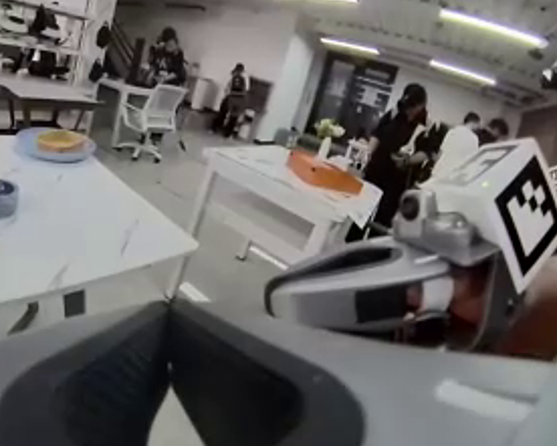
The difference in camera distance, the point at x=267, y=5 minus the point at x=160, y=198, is 2.47 meters.
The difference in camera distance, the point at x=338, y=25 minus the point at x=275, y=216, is 4.15 meters.
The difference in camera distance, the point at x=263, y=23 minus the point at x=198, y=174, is 1.70 meters.
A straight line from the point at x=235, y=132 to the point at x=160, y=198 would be 3.61 meters long.
